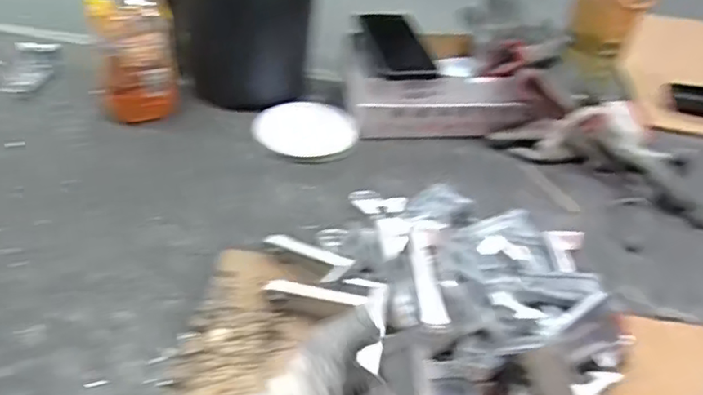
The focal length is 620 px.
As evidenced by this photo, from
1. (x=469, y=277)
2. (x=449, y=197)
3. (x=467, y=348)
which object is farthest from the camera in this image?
(x=449, y=197)

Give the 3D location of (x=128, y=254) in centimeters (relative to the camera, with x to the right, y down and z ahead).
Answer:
(-21.2, 5.4, 58.0)

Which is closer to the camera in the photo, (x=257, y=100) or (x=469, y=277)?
(x=469, y=277)

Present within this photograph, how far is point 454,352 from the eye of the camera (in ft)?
1.478

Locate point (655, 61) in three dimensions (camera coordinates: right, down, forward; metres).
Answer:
(0.611, -0.274, 1.260)

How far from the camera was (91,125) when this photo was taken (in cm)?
75.1

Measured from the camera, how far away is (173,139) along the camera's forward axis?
745 millimetres

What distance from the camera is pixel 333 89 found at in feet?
2.779

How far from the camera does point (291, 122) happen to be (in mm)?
762

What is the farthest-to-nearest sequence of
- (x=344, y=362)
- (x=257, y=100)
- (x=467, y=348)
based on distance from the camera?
1. (x=257, y=100)
2. (x=467, y=348)
3. (x=344, y=362)

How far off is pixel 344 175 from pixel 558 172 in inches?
10.04

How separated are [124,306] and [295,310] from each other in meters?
0.151

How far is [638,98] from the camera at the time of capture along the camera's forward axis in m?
0.943

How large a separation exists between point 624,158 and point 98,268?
58.1 cm

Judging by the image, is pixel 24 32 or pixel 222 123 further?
pixel 24 32

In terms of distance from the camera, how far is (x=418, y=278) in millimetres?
451

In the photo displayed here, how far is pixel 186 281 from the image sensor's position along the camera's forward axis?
1.832ft

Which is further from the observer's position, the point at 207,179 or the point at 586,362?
the point at 207,179

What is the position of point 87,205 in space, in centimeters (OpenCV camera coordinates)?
(-28.0, 0.8, 64.6)

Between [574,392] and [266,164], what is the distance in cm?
40.4

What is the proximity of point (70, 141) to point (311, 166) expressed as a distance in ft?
0.951

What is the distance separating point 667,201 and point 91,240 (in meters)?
0.619

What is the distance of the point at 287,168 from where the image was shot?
2.323ft
